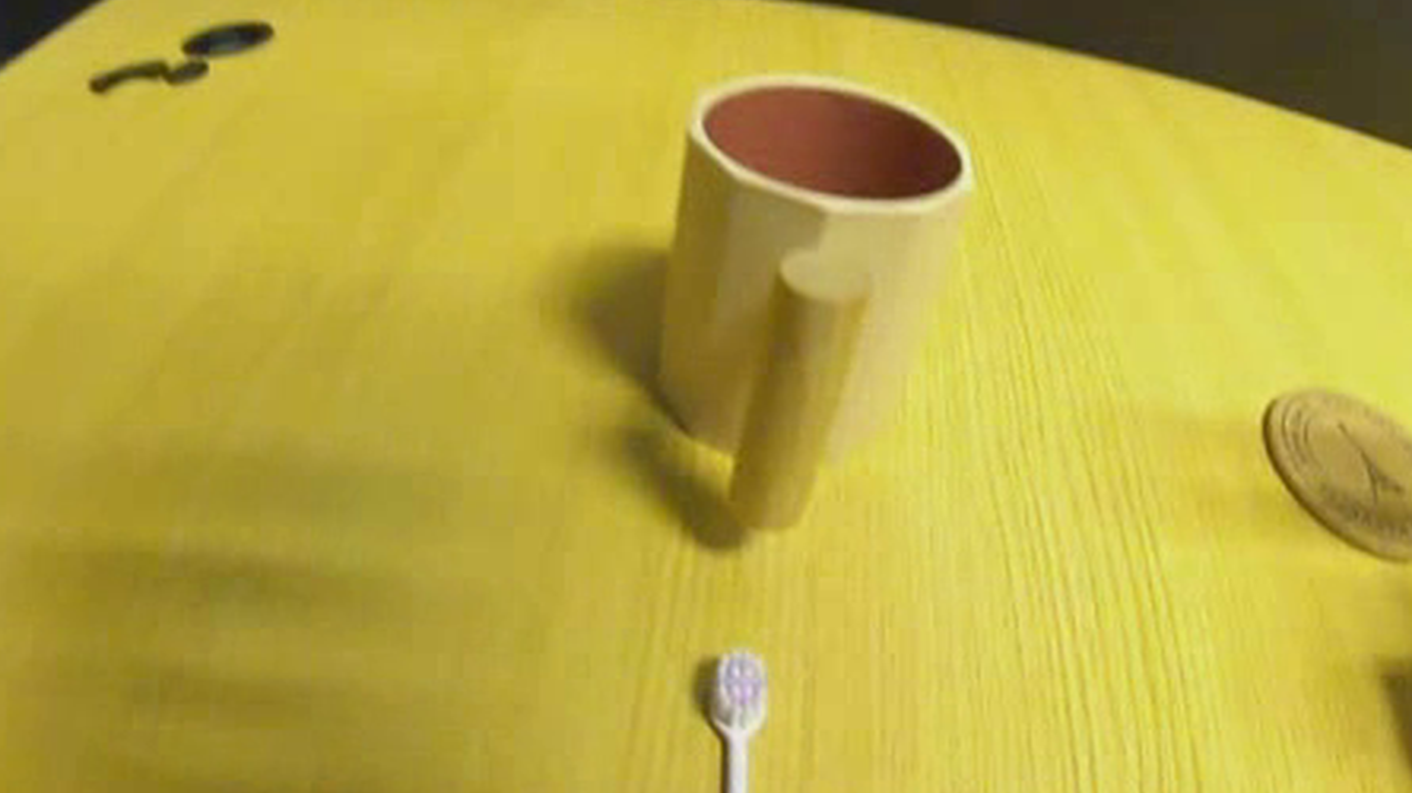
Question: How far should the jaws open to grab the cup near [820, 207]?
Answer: Approximately 7.0cm.

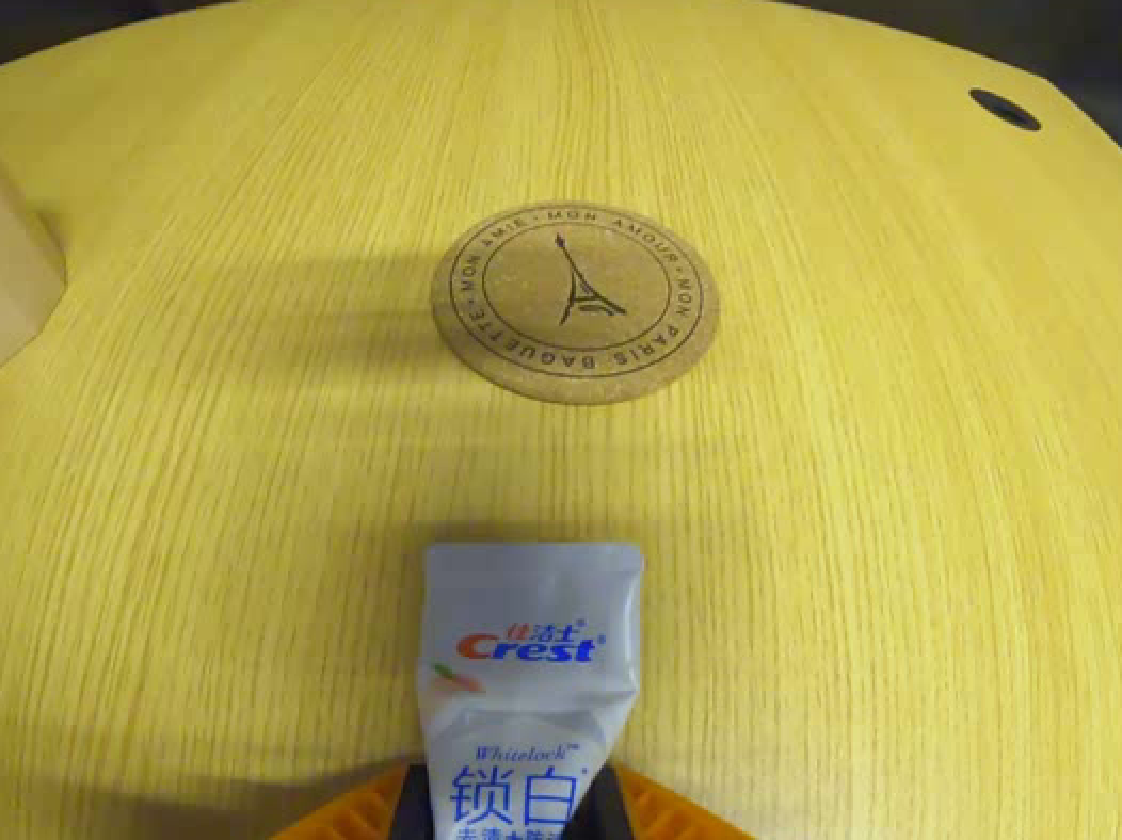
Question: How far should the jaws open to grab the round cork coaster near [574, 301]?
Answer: Approximately 9.6cm.

